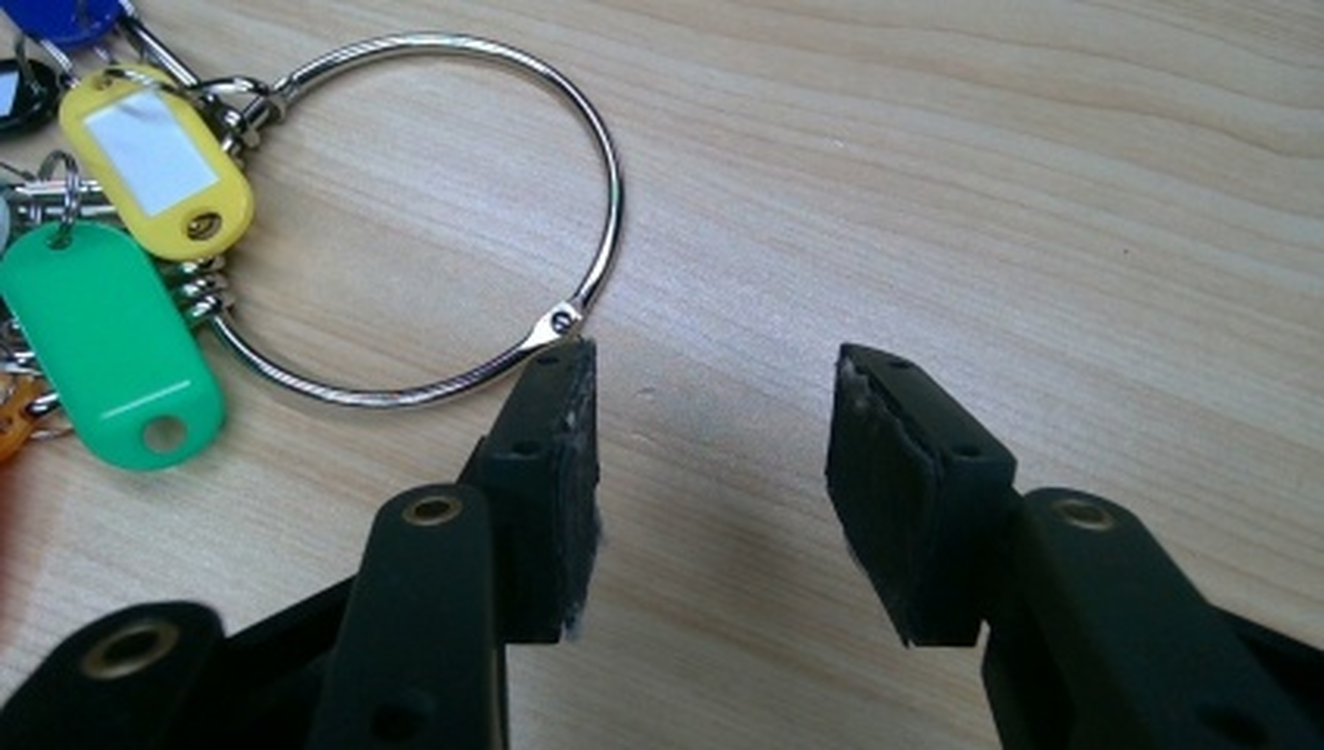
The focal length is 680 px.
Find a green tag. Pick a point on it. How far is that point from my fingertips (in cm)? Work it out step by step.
Where the fingertips would meet: at (714, 414), depth ≈ 11.2 cm
Green tag: at (113, 342), depth ≈ 11.9 cm
Ahead = object depth - fingertip depth = 11.9 - 11.2 = 0.7 cm
Right of the fingertips ≈ -10.5 cm
Down from the fingertips ≈ -1.2 cm
Straight-line distance = sqrt(ahead^2 + right^2 + down^2) = sqrt(0.7^2 + (-10.5)^2 + (-1.2)^2) = 10.6 cm
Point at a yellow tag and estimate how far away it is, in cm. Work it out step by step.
Pixel: (145, 145)
Opposite edges: (110, 197), (203, 129)
Apparent span = sqrt((203 - 110)^2 + (197 - 129)^2) = 115 px
True span ≈ 2.1 cm
Distance = focal length * true span / apparent span = 680 * 2.1 / 115 = 12.4 cm
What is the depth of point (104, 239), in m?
0.12
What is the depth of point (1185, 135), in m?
0.16
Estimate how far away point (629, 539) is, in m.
0.13
